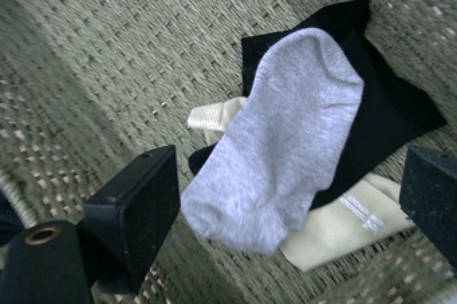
how long the soft grey sock is, in mm? A rough figure will do.
127 mm
how far between the woven basket at 110,54 and the soft grey sock at 270,166
(Unit: mm) A rough figure will do.
170 mm
Please report the distance between the lens and the soft grey sock. (Unit: mm) A rough figure will do.
154 mm
